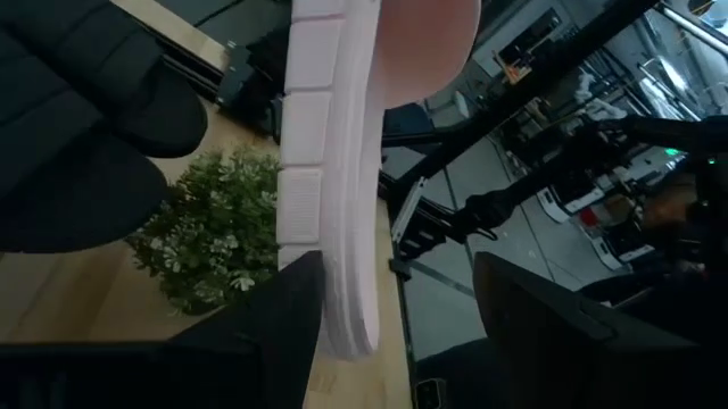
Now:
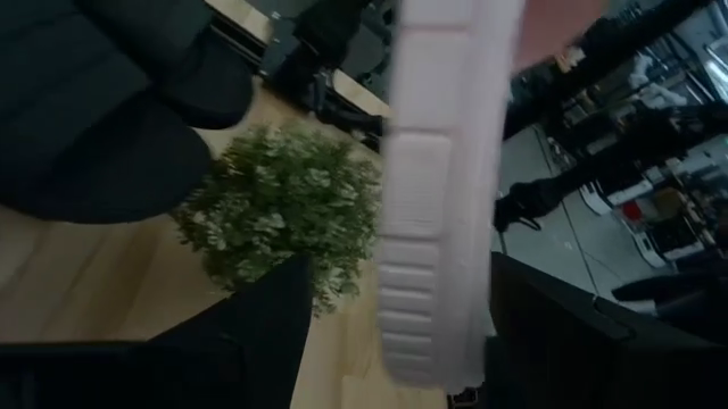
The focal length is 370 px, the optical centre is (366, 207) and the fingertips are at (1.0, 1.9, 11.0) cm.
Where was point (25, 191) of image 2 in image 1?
out of view
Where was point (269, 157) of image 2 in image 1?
[221, 182]
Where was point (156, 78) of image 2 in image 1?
[108, 114]
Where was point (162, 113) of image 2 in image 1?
[116, 146]
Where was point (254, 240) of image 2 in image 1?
[210, 261]
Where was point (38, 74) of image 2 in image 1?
out of view
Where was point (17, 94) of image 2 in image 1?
out of view
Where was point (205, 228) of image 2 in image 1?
[161, 253]
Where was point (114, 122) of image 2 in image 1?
[68, 155]
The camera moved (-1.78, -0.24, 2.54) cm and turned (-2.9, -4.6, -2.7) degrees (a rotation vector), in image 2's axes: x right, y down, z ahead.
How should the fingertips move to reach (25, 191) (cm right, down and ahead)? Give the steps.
Match in image 1: out of view, so can't triangulate
Depth ≈ 19.1 cm
Right of the camera ≈ -17.9 cm
Down from the camera ≈ -0.9 cm
From the fingertips = (right, down, depth) − fingertips = (-17.9, -0.9, 19.1) − (1.0, 1.9, 11.0) = (-18.9, -2.8, 8.1) cm
Would the fingertips close on that exact spot? no
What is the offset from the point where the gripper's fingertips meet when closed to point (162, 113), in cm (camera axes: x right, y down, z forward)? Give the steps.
Match in image 1: (116, 146)
Lens distortion: small
With the camera's turn undone = (116, 146) rotated by (2.9, 4.6, 2.7) degrees = (158, 119)
Parallax in y = 119 − 113 = 6 px, too small to triangulate
Depth ≈ 26.6 cm
Right of the camera ≈ -14.9 cm
Down from the camera ≈ -6.9 cm
From the fingertips = (right, down, depth) − fingertips = (-14.9, -6.9, 26.6) − (1.0, 1.9, 11.0) = (-15.9, -8.8, 15.6) cm
Would the fingertips close on that exact spot? no
